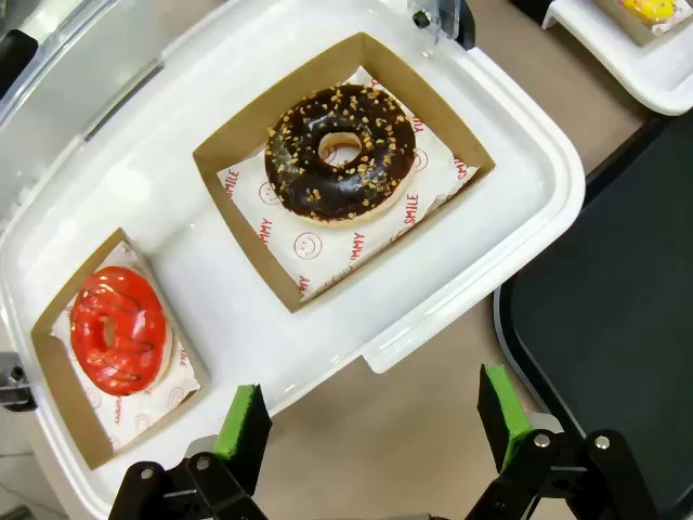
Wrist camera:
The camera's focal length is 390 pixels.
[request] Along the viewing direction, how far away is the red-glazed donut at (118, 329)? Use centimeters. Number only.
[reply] 22.5
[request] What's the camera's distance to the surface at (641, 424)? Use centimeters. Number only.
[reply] 21.0
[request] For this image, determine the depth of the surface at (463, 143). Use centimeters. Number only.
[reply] 22.4
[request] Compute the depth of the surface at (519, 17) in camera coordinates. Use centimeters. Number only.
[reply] 25.2
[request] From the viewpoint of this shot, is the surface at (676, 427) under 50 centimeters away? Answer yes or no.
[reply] yes
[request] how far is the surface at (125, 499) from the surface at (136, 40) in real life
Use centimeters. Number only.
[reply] 31.4
